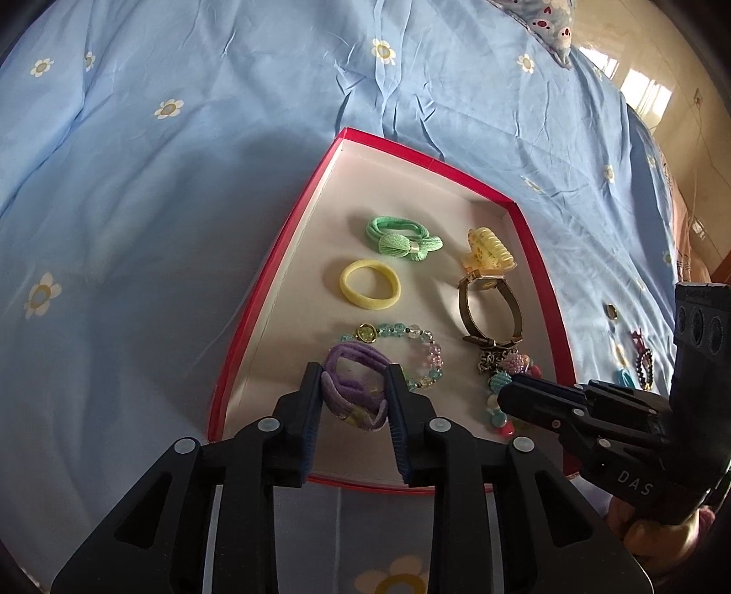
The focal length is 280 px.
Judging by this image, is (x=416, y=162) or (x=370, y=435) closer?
(x=370, y=435)

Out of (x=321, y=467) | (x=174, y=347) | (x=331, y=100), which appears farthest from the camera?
(x=331, y=100)

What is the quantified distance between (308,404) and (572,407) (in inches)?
5.08

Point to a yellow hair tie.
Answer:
[370,283]

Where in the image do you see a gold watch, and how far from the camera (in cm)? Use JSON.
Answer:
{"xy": [491, 311], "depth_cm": 19.3}

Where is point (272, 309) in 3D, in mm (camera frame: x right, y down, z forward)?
(-43, 4, 147)

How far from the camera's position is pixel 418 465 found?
0.216ft

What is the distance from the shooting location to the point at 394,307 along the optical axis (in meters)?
0.170

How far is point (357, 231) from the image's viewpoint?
20.0cm

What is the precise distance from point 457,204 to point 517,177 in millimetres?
207

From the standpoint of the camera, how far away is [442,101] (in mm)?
360

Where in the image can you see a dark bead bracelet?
(646,374)

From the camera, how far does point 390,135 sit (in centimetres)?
33.9

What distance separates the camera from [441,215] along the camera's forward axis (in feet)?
0.810

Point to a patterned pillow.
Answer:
(543, 23)

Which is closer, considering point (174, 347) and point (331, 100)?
point (174, 347)

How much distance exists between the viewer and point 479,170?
32.8 cm

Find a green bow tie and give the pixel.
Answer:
(402, 238)

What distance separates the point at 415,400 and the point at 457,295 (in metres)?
0.119

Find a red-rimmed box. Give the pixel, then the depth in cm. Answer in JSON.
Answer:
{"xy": [273, 255], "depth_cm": 13.3}

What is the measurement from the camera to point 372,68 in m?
0.306

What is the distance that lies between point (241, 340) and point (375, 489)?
79 millimetres

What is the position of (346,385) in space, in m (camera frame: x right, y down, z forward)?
(-0.003, 0.035, 0.113)
